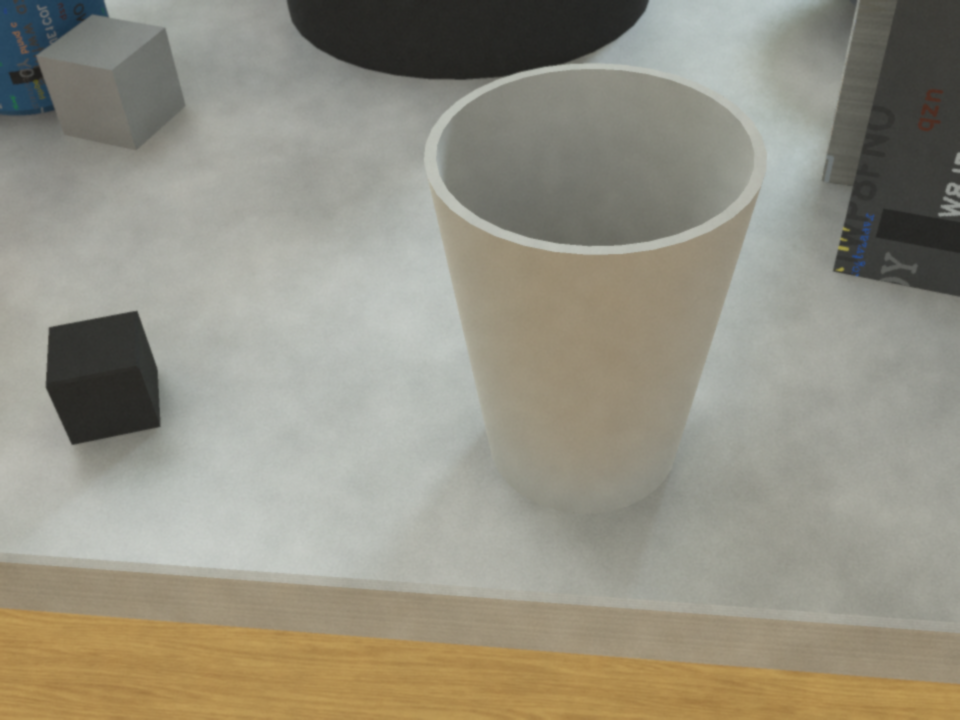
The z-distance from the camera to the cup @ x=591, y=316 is 10.1 inches.
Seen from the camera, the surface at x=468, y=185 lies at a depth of 11.8 inches.
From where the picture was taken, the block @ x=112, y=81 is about 18.0 inches away.
